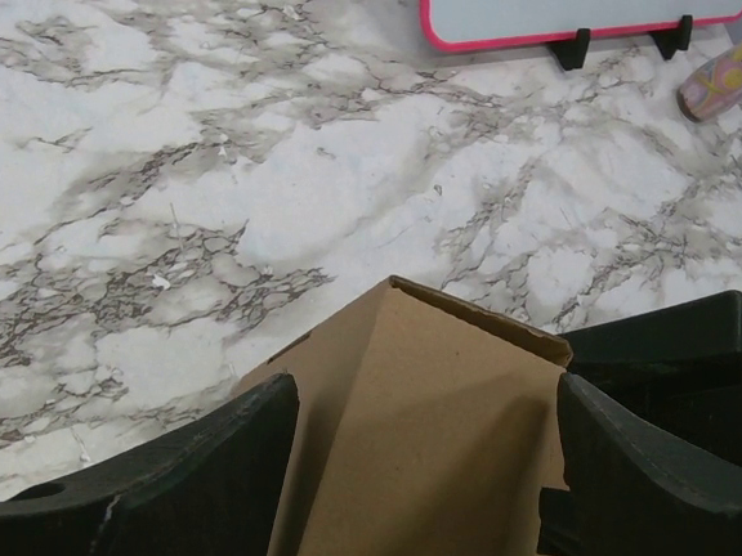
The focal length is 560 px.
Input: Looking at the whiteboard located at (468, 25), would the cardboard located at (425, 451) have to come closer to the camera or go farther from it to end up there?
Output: Farther.
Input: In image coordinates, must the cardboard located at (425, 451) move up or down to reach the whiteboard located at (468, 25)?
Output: Up.
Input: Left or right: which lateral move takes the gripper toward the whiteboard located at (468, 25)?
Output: Right.
